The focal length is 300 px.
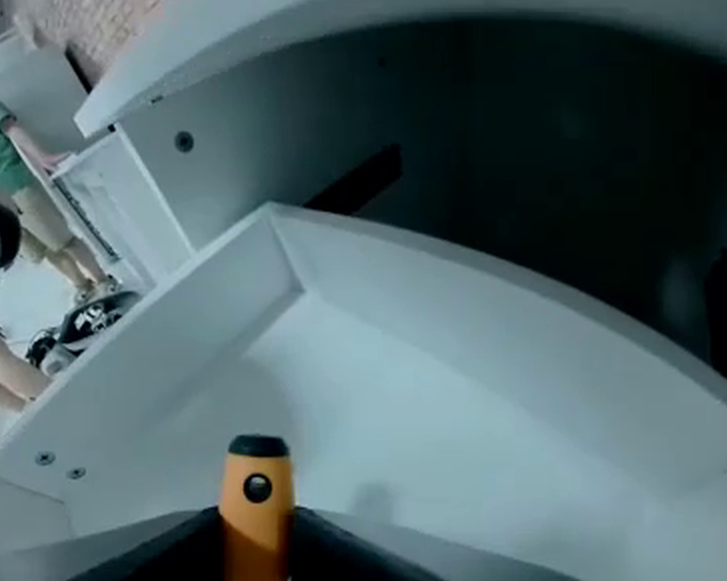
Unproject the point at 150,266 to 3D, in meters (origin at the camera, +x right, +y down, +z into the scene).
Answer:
(-0.666, -0.111, 0.828)

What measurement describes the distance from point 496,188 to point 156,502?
562 mm

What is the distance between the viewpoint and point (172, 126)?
175 millimetres

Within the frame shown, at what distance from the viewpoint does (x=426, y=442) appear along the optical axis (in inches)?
6.67

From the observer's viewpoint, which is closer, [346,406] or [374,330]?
[346,406]

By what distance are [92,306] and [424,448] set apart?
59.94 inches

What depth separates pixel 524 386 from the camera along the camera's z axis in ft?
0.565

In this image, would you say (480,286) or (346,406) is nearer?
(480,286)

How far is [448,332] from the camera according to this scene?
0.192 metres

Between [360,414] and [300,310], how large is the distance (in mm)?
110

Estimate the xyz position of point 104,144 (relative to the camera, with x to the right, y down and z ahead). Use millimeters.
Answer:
(-525, -367, 504)

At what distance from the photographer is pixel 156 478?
14.6 centimetres

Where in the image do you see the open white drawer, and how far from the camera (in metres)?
[478,398], 0.189 metres

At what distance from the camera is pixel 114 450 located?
155 millimetres

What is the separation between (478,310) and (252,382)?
157mm

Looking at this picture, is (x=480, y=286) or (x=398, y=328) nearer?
(x=480, y=286)

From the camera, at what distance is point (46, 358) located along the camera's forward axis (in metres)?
0.782

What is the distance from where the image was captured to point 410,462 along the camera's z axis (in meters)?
0.161
